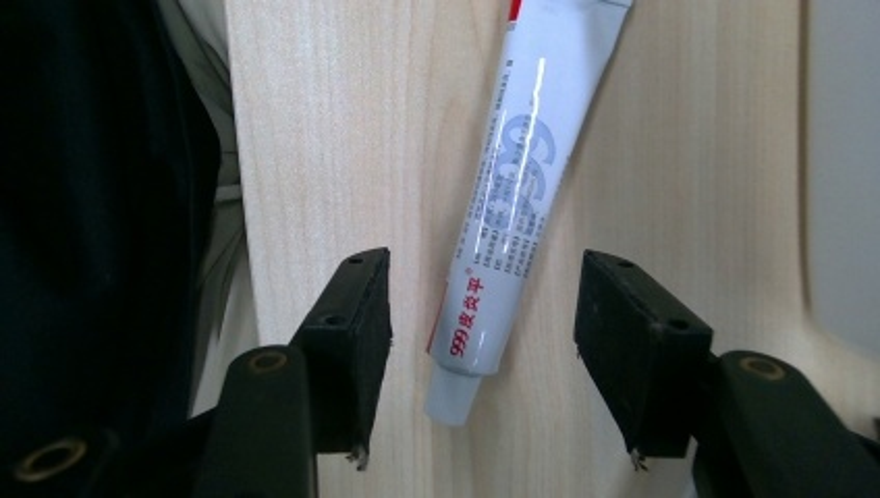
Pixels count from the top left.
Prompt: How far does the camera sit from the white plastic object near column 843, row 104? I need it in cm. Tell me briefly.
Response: I'd estimate 13 centimetres.

